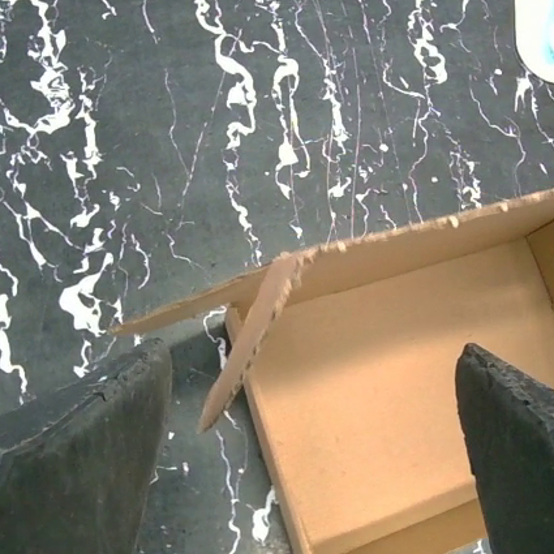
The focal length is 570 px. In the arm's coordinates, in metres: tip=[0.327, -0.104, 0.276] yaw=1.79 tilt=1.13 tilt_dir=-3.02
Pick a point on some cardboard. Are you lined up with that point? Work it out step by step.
Cardboard: pixel (374, 303)
Going straight down, the gripper lands at: (245, 392)
Offset right in the picture ~ 0.097 m
Offset up in the picture ~ 0.069 m
Picture right, in the arm's axes = (cos(yaw), sin(yaw)) = (cos(1.79), sin(1.79)) = (-0.217, 0.976)
Picture up, in the arm's axes = (-sin(yaw), cos(yaw)) = (-0.976, -0.217)
Move = offset right * picture right + offset up * picture up = 0.097 * (-0.217, 0.976) + 0.069 * (-0.976, -0.217) = (-0.088, 0.080) m
Target = tip + move = (0.327, -0.104) + (-0.088, 0.080) = (0.239, -0.024) m
Length of the move = sqrt((-0.088)**2 + 0.080**2) = 0.119 m
Lined up (within 0.02 m)? 0.119 >= 0.02, so no
